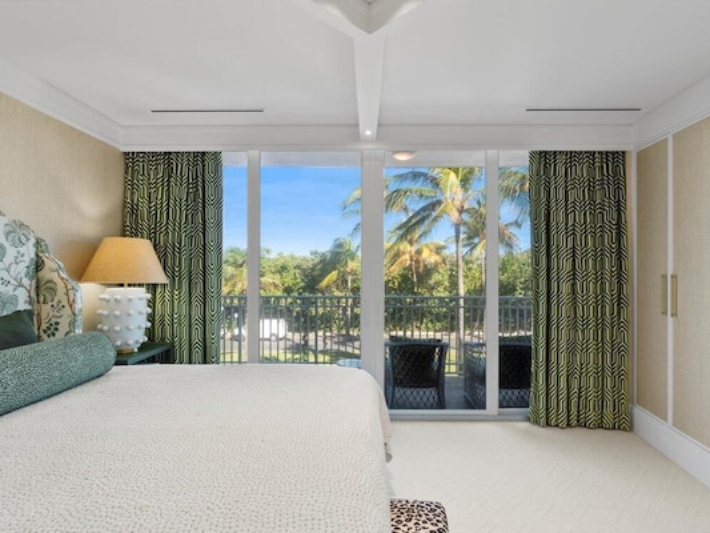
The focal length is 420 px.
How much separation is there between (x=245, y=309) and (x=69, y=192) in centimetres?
163

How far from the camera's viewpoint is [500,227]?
3781mm

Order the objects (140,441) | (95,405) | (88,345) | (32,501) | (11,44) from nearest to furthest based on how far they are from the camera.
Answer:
(32,501)
(140,441)
(95,405)
(88,345)
(11,44)

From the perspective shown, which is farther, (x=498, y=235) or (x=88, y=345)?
(x=498, y=235)

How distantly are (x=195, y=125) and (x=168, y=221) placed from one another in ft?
2.74

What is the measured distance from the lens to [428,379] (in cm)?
379

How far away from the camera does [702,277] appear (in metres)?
2.66

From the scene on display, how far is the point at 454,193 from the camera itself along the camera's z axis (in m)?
3.80

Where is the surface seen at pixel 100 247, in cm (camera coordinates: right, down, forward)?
(-190, -14, 321)

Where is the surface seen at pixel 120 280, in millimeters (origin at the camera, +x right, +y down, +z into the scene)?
(-1693, 102, 3100)

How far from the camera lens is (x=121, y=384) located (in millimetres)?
1772

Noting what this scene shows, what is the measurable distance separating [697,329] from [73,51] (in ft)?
13.5

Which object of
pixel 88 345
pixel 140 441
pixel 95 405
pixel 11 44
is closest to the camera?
pixel 140 441

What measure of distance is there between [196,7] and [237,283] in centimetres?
242

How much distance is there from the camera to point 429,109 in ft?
10.4

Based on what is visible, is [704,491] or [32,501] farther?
[704,491]

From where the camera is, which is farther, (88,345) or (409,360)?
(409,360)

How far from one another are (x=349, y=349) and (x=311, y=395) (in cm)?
240

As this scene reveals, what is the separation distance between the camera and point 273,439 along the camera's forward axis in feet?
3.79

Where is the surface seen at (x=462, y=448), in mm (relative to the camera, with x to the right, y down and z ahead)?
(805, 1354, 3117)

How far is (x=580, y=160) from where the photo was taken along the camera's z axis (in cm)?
353

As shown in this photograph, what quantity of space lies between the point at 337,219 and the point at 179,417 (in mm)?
2746

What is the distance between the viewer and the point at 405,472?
2.75m
